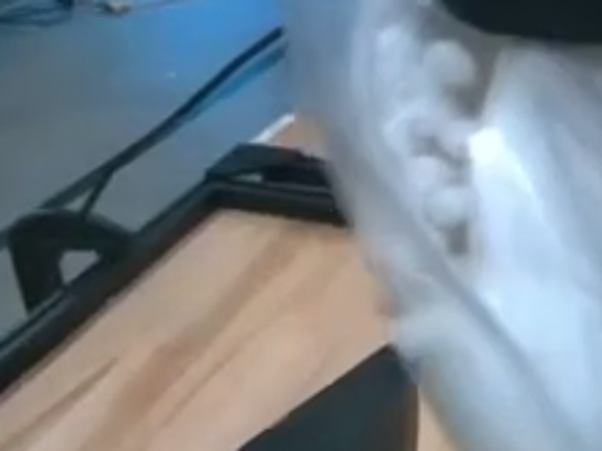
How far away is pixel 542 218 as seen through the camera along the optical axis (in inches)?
3.85

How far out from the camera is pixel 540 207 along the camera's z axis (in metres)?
0.098

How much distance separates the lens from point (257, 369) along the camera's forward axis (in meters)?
0.579

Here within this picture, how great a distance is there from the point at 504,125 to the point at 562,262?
18 mm

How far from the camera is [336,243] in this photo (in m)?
0.704

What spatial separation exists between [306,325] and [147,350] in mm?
102

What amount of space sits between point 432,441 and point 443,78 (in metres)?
0.424

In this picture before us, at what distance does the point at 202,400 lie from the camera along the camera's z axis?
22.16 inches

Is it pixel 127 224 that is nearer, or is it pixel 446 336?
pixel 446 336

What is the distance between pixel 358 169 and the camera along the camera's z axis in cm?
10.2

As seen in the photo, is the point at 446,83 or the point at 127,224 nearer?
the point at 446,83

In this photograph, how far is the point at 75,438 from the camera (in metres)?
0.547

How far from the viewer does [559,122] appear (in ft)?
0.352

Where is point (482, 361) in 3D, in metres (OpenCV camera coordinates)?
(0.019, 0.014, 0.092)

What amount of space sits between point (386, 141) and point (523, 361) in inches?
1.14

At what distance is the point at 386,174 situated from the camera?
0.327 ft

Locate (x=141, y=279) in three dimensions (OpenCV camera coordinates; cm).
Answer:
(-11.0, 3.9, 69.3)

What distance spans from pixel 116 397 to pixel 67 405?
2.8cm

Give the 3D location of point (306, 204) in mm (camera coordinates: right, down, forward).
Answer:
(8, -17, 737)
